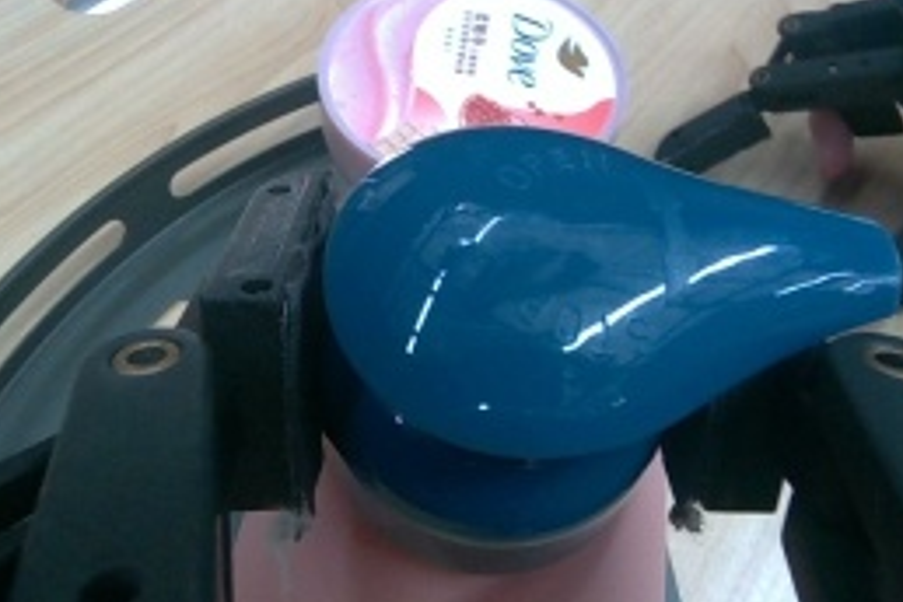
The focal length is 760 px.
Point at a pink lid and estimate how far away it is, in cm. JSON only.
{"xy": [463, 50], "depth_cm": 24.1}
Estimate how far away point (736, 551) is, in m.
0.223
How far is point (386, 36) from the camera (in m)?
0.245
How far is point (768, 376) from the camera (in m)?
0.081
